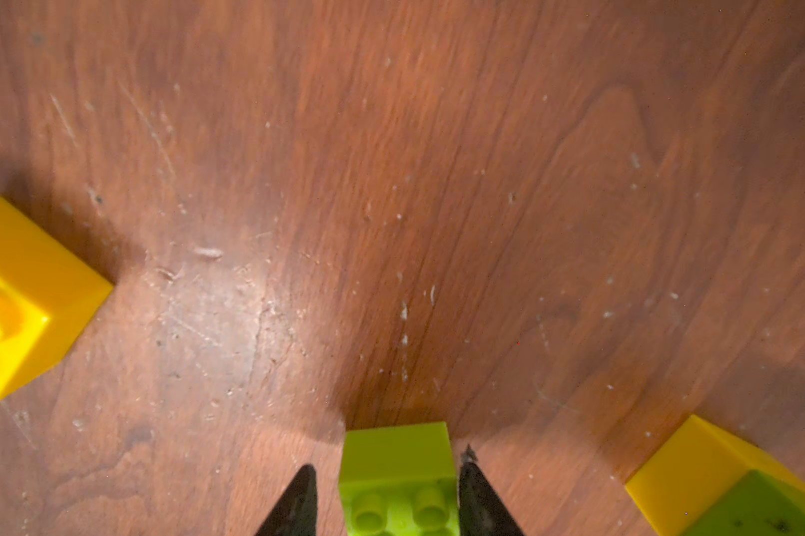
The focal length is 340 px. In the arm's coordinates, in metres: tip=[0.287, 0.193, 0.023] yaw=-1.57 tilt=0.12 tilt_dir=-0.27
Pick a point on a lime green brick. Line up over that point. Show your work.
Lime green brick: at (400, 498)
Spot straight below the gripper: (400, 489)
Offset right in the picture ≈ 0.000 m
Offset up in the picture ≈ 0.005 m, after correcting for the viewing angle (in raw pixels, the point is below the landing spot)
Picture right, in the arm's axes = (cos(yaw), sin(yaw)) = (cos(-1.57), sin(-1.57)) = (0.001, -1.000)
Picture up, in the arm's axes = (-sin(yaw), cos(yaw)) = (1.000, 0.001)
Move = offset right × picture right + offset up × picture up = 0.000 × (0.001, -1.000) + 0.005 × (1.000, 0.001) = (0.005, 0.000) m
Goal = tip + move = (0.287, 0.193) + (0.005, 0.000) = (0.292, 0.193) m
Length of the move = √(0.005² + 0.000²) = 0.005 m
Lined up before the move (within 0.02 m)? 0.005 < 0.02, so yes
